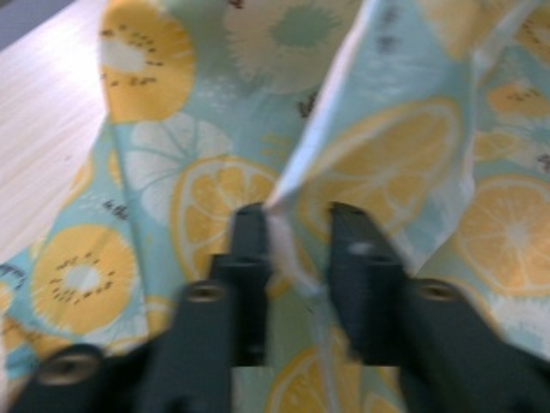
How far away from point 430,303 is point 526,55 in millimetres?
184

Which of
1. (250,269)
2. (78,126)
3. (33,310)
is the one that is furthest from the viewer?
(78,126)

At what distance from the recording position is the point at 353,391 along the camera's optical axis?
12.0cm

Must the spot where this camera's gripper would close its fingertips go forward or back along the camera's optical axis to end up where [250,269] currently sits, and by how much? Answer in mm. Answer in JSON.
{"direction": "back", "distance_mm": 38}

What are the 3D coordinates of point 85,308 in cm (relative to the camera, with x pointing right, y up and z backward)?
(-8.7, -4.7, -16.8)

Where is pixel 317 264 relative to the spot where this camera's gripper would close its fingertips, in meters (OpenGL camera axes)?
(0.005, -0.010, -0.002)

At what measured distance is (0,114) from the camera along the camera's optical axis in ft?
0.99

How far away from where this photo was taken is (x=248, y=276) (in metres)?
0.07

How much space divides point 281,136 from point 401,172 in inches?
1.78

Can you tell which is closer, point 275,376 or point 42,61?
point 275,376

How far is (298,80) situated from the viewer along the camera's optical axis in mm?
139

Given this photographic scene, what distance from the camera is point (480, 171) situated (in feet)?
0.55

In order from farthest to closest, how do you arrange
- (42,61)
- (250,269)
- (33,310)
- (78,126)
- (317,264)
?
(42,61) → (78,126) → (33,310) → (317,264) → (250,269)

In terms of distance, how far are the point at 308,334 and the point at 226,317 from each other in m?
0.07

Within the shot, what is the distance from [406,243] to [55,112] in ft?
0.90

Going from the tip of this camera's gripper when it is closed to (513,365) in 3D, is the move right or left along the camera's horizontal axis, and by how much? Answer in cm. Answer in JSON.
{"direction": "right", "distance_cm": 2.6}

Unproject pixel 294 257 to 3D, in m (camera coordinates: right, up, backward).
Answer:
(0.006, -0.015, -0.109)

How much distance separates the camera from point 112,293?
169 mm

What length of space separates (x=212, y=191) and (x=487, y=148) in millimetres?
127

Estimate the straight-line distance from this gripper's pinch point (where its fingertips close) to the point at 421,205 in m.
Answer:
0.05

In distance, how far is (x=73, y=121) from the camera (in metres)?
0.27

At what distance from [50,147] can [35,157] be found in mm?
13

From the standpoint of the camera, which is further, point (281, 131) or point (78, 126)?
point (78, 126)

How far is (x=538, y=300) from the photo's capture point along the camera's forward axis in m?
0.14

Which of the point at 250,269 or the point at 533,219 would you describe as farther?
the point at 533,219

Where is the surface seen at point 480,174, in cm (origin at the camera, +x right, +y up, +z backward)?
(9.1, 1.4, -16.6)

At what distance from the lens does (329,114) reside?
9.9cm
